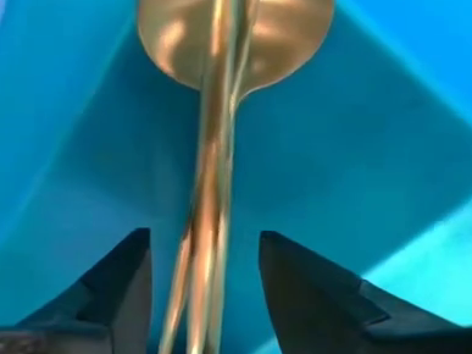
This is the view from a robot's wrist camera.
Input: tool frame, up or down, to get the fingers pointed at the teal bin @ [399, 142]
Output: Up
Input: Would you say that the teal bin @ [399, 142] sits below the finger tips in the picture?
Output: No
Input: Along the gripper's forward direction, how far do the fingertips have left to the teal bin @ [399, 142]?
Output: 0.009 m
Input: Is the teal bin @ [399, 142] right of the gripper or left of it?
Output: Right
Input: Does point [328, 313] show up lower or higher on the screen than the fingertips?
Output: Lower
